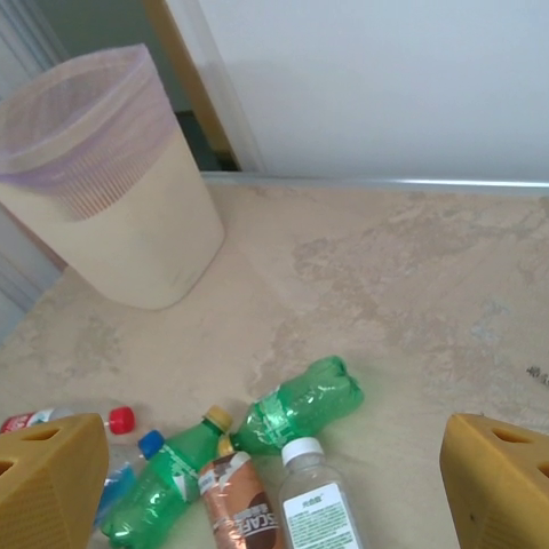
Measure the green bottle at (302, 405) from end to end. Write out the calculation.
Physical span ~ 14.1 cm
Opposite edges: (237, 447), (350, 376)
Span in pixels = sqrt((350 - 237)**2 + (447 - 376)**2) = 133 px
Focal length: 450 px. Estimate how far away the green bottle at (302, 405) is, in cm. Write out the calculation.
Depth = focal length * physical span / span in pixels = 450 * 14.1 / 133 = 47.7 cm
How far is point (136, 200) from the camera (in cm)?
57.1
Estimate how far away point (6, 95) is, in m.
0.789
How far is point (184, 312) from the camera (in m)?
0.670
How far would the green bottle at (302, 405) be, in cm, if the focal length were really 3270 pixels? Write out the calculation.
Depth = focal length * physical span / span in pixels = 3270 * 14.1 / 133 = 346.7 cm
